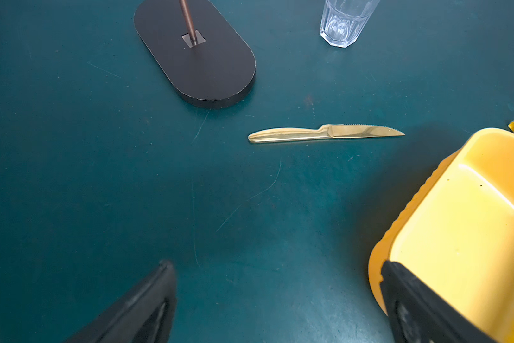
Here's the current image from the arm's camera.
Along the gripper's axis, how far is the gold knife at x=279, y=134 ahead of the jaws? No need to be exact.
8 inches
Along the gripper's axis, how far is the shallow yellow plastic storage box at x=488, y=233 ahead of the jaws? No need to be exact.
5 inches
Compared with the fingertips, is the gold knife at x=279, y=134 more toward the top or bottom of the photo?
Top
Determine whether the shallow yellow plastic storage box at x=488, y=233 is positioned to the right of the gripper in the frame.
Yes
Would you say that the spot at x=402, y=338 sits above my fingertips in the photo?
No
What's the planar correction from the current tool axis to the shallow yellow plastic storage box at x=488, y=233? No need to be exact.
10 inches right / 4 inches down
